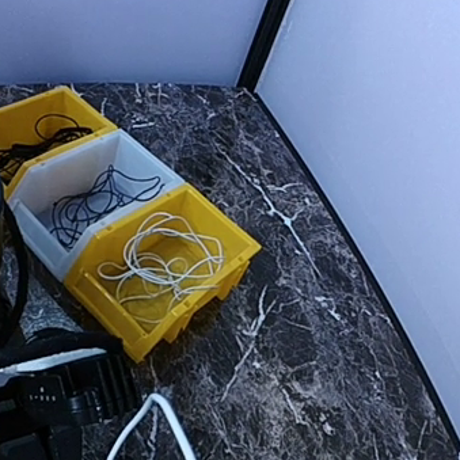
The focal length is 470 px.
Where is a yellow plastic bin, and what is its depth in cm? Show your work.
Position in the image: (97, 292)
Edge pixels: (119, 219), (200, 307)
Size in pixels = sqrt((200 - 119)^2 + (307 - 219)^2) = 120 px
Physical size: about 12.5 cm
Distance from the camera = focal length * physical size / size in pixels = 470 * 12.5 / 120 = 49.0 cm
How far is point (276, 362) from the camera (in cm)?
51.7
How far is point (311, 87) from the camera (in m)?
0.761
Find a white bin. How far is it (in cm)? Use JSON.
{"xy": [67, 174], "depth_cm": 53.9}
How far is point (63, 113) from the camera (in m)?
0.610
